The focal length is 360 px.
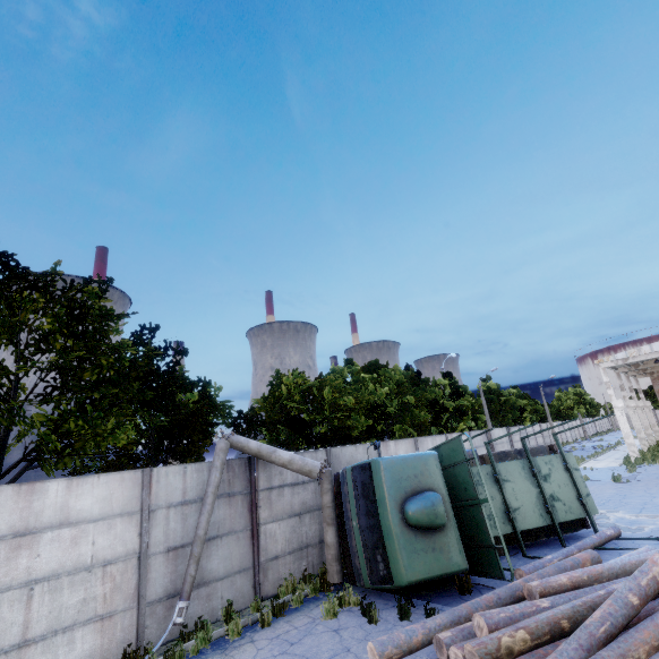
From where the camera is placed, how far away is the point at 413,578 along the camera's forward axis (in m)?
8.08

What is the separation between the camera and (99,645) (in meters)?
7.35

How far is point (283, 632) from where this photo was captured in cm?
796

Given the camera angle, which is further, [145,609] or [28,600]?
[145,609]

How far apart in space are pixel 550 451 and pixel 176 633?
1279cm

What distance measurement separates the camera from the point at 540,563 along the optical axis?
8.66 m

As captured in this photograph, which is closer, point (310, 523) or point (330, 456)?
point (310, 523)

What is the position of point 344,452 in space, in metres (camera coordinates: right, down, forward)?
(0.57, 4.57, 13.28)

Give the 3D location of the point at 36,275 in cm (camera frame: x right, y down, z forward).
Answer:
(-659, -117, 828)

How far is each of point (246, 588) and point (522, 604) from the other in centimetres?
699

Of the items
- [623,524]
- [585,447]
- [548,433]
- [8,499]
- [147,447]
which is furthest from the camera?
[548,433]

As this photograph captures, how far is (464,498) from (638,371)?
4154 cm

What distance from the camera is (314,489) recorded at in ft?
38.8

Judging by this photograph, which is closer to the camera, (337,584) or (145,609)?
(145,609)

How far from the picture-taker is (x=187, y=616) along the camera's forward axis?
851 cm

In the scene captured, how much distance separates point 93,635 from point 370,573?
6006 millimetres

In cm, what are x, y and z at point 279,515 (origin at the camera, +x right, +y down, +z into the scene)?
(-148, 557, 1074)

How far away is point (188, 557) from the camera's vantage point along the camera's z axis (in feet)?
29.2

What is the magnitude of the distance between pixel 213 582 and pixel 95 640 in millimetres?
2520

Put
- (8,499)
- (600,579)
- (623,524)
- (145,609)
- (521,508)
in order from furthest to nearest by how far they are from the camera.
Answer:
(623,524)
(521,508)
(145,609)
(8,499)
(600,579)

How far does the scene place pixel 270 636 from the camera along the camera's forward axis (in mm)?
7839

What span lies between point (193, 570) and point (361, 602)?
3978 mm

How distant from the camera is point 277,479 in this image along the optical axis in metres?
11.0
